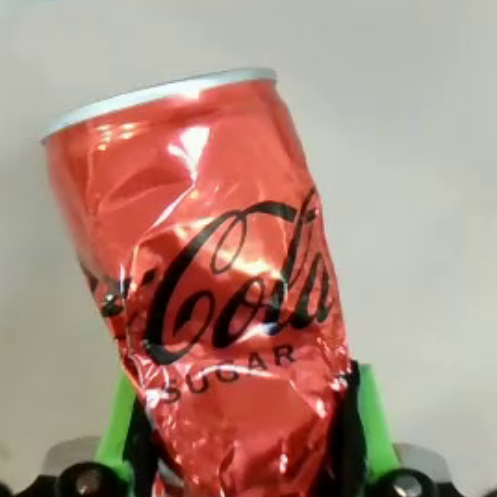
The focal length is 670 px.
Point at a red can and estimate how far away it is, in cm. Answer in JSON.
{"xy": [184, 186], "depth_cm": 11.9}
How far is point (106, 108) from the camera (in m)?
0.12
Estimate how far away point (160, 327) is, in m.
0.12
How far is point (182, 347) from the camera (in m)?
0.12
